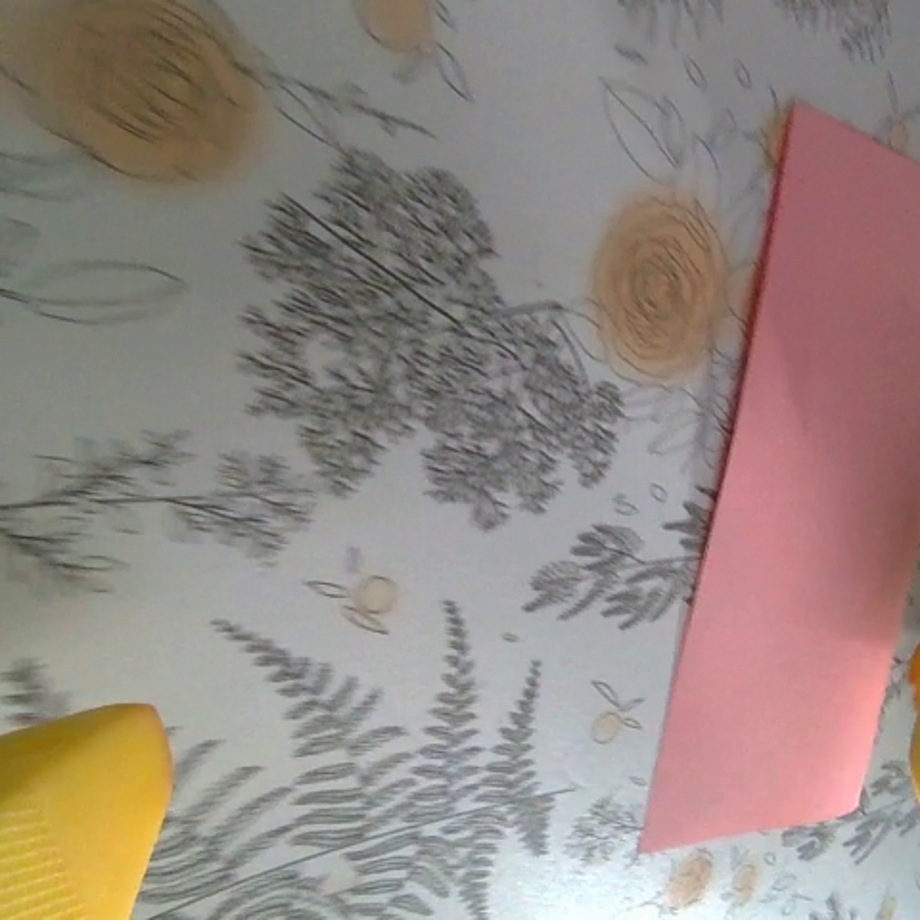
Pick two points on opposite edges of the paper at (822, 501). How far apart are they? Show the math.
Real size ≈ 20.2 cm
Endpoints: (756, 831), (894, 151)
Size in pixels = √((894 − 756)² + (831 − 151)²) = 694 px
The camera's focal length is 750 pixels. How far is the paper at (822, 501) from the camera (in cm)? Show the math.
Depth = focal length × real size / size in pixels = 750 × 20.2 / 694 = 21.8 cm
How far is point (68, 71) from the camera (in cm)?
10.2
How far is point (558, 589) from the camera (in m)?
0.165
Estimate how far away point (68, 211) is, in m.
0.104
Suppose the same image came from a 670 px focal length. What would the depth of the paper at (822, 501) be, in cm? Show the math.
Depth = focal length × real size / size in pixels = 670 × 20.2 / 694 = 19.5 cm
